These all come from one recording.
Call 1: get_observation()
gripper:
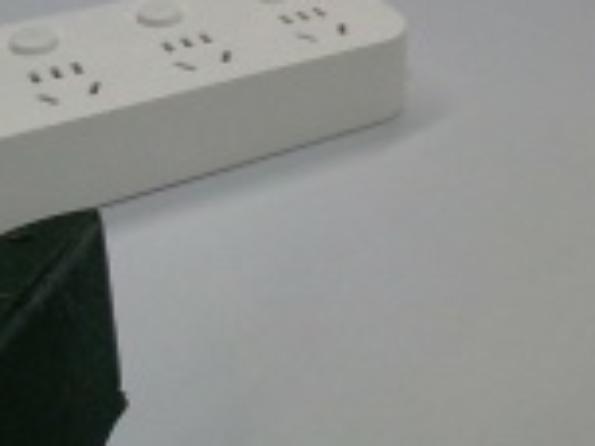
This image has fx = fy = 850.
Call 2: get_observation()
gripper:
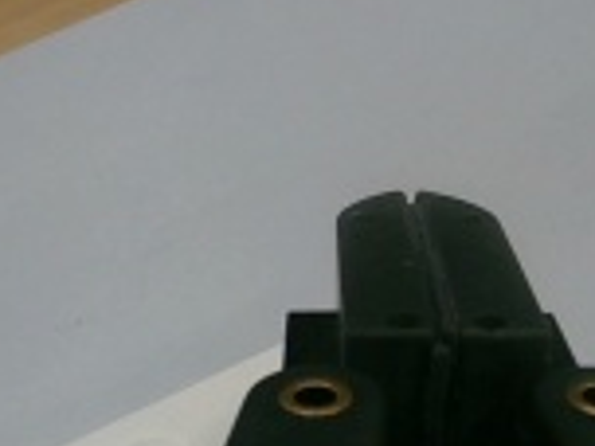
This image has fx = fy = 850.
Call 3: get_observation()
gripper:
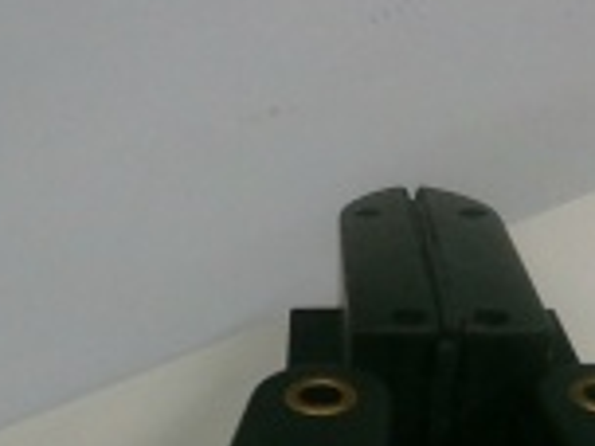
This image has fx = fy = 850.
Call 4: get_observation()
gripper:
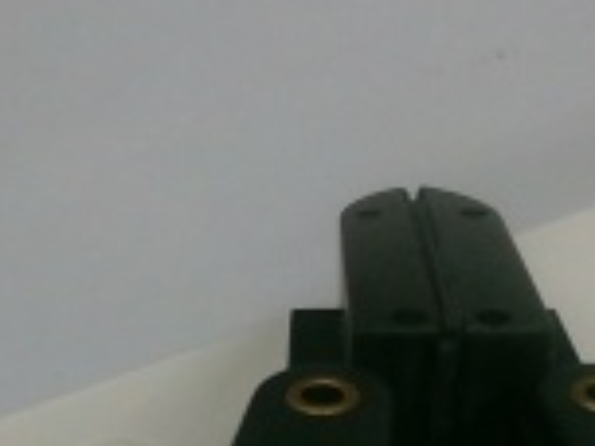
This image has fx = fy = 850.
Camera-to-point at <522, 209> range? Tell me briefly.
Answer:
Roughly 16.4 cm.
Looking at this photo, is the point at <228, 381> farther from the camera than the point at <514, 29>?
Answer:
nope
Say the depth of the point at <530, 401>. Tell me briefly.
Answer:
About 7.7 cm from the camera.
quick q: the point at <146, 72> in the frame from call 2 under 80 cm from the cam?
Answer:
yep
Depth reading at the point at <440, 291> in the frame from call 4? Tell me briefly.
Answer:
Roughly 8.8 cm.
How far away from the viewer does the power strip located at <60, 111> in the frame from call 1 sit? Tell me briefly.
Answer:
Depth: 24.8 cm.
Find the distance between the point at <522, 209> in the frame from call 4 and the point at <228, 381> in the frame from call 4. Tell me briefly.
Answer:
About 7.7 cm.
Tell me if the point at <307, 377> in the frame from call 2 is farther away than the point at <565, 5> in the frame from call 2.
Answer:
nope
